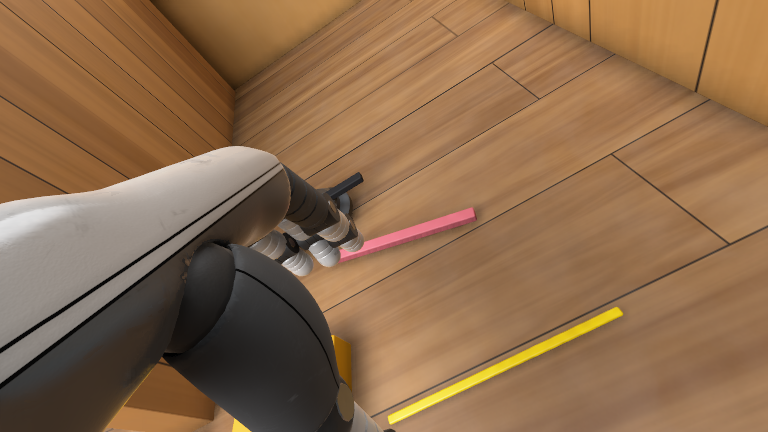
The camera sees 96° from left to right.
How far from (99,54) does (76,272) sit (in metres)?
0.693

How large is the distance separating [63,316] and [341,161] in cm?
52.8

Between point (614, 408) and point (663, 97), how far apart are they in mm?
322

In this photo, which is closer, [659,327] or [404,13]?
[659,327]

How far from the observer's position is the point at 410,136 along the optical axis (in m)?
0.532

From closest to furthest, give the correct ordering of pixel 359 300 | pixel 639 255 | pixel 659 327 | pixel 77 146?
pixel 659 327
pixel 639 255
pixel 359 300
pixel 77 146

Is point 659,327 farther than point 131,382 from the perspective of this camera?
Yes

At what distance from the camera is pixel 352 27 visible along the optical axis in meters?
0.889

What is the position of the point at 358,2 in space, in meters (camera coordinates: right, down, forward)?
(-0.072, -0.599, 0.970)

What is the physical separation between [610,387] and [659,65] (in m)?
0.346

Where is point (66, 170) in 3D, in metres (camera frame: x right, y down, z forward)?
(-0.369, -0.053, 0.402)

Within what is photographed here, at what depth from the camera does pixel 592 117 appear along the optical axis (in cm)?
39.9

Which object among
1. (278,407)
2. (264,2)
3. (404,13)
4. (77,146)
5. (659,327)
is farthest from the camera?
(264,2)

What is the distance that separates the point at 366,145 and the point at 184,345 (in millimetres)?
504

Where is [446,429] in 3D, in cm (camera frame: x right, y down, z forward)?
(5.3, 18.0, 29.1)

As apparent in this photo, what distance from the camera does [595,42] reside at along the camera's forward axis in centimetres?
45.8

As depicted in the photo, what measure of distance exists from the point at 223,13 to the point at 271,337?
1.056 meters

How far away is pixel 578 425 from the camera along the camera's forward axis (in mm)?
254

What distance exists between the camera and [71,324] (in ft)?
0.208

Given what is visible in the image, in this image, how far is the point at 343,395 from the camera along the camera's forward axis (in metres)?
0.128

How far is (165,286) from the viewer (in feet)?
0.263

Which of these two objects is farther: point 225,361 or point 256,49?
point 256,49

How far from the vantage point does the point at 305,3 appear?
3.074 ft
